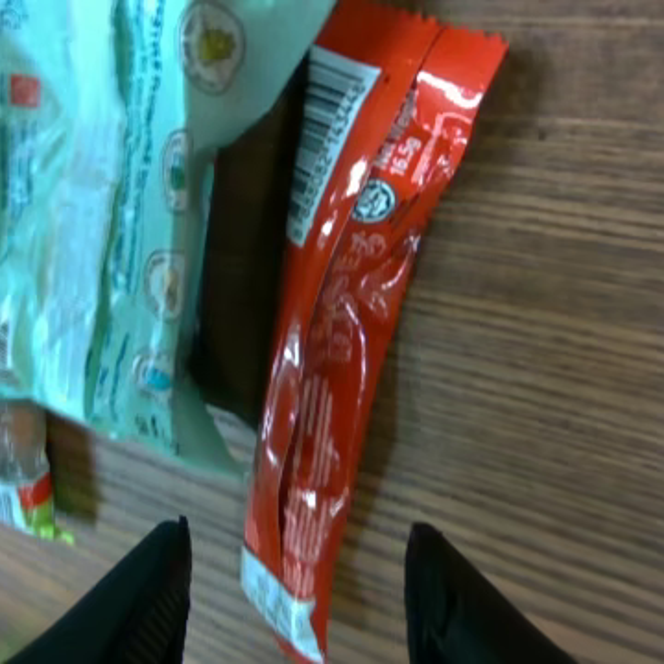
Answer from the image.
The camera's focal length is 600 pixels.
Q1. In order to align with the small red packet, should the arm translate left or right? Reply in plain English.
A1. With respect to the fingers, the small red packet is located on the right.

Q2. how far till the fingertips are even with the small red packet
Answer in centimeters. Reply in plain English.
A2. The small red packet lies ahead of the gripper tips, along the gripper axis, by 3.2 cm.

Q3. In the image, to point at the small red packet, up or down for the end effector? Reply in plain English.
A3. To aim directly at the small red packet, the end effector must shift, in its own camera frame, up.

